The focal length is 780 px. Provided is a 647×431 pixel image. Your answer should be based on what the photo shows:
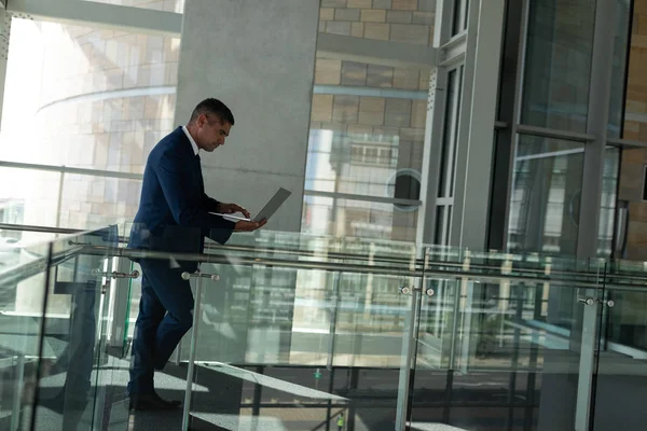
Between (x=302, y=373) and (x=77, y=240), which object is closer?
(x=77, y=240)

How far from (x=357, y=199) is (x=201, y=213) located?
559 centimetres

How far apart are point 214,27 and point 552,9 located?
4.34 m

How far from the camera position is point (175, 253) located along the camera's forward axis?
4328 millimetres

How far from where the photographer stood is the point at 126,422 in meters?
4.36

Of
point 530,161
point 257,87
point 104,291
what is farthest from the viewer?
point 530,161

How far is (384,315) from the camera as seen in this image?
4.66 meters

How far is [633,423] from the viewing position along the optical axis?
503cm

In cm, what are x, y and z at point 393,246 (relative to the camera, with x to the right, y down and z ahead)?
(43, 19, 482)

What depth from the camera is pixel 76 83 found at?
10.3m

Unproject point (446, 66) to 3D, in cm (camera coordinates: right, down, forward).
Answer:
(157, -190, 988)

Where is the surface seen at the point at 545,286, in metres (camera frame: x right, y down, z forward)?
(1.42, 0.45, 4.96)

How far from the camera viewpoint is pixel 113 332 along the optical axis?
170 inches

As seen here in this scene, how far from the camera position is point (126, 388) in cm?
436

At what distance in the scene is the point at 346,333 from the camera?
4.65m

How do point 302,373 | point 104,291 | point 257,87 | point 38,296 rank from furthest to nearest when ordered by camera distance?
point 257,87 > point 302,373 > point 104,291 > point 38,296

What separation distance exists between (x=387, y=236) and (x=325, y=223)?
85cm

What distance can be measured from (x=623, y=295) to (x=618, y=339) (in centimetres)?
32

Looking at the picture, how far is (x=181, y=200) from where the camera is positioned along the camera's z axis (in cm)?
452

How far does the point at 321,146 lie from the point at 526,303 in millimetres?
5480

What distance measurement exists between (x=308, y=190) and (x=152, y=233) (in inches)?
225

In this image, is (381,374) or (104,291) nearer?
(104,291)
